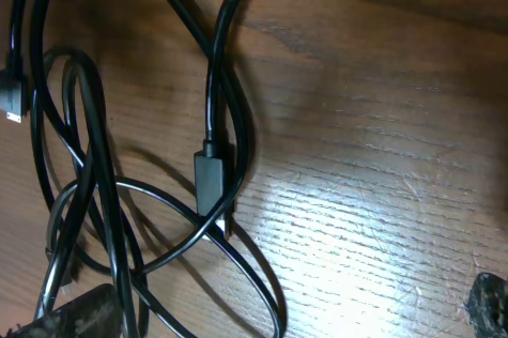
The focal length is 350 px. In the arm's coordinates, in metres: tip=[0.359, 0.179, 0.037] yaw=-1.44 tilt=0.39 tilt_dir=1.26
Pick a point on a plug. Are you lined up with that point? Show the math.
Plug: pixel (12, 80)
Spot straight below the gripper: (326, 251)
Gap right in the image ≈ -0.149 m
Gap up in the image ≈ 0.065 m
Image right, in the arm's axes = (cos(yaw), sin(yaw)) = (cos(-1.44), sin(-1.44)) = (0.130, -0.991)
Image up, in the arm's axes = (-sin(yaw), cos(yaw)) = (0.991, 0.130)
Move = gap right · image right + gap up · image up = -0.149 · (0.130, -0.991) + 0.065 · (0.991, 0.130) = (0.045, 0.156) m
New position = tip + move = (0.359, 0.179) + (0.045, 0.156) = (0.404, 0.335) m
Length of the move = √(0.045² + 0.156²) = 0.162 m
Lined up (within 0.02 m)? 0.162 ≥ 0.02, so no
